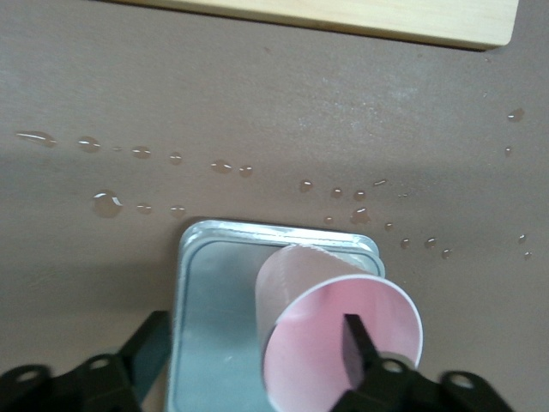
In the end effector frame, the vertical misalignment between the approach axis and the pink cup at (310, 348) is 2.5 centimeters down.
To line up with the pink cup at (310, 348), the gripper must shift right.
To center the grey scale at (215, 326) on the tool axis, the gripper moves 3.1 centimeters to the left and 2.1 centimeters down.
